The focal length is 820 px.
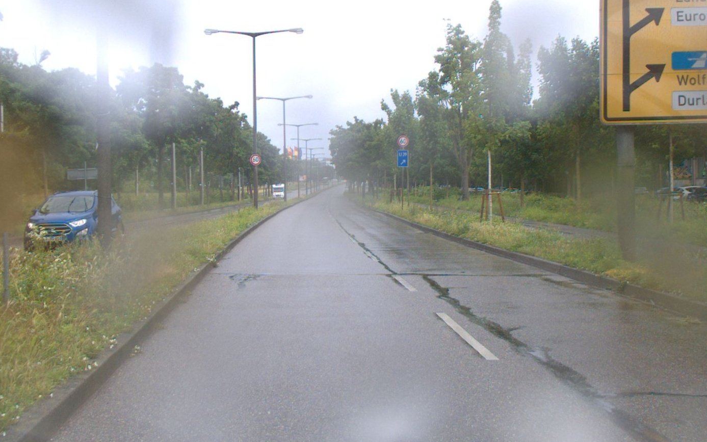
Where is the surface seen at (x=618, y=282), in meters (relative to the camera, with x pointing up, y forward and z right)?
(-0.91, 13.09, 4.13)

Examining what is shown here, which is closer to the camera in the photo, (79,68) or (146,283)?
(79,68)

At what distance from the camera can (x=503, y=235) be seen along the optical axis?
22730mm

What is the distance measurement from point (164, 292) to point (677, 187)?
6.56m

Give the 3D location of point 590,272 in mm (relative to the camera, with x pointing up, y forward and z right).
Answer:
(-858, 14763, 4183)

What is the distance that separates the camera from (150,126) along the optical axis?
60.7m

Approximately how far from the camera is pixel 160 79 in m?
60.2

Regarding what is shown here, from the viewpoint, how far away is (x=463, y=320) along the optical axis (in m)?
9.68

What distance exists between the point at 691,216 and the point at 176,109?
50524mm

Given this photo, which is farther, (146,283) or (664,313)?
(664,313)

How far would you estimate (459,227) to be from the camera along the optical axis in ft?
85.4

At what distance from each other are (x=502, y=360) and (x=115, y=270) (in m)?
5.34

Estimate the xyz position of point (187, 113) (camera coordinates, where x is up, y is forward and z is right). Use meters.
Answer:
(7.37, 58.78, -11.97)

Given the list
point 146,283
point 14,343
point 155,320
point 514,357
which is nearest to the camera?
point 14,343

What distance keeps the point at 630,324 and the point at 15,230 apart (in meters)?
6.89

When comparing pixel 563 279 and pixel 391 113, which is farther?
pixel 391 113

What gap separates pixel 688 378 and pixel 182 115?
178 ft

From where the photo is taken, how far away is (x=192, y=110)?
58526mm

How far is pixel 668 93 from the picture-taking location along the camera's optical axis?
1396 cm

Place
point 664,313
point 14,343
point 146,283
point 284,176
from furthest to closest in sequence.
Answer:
point 284,176, point 664,313, point 146,283, point 14,343

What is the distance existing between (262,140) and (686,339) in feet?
129

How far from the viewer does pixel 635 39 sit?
14724mm

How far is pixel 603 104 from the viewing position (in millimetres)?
14902
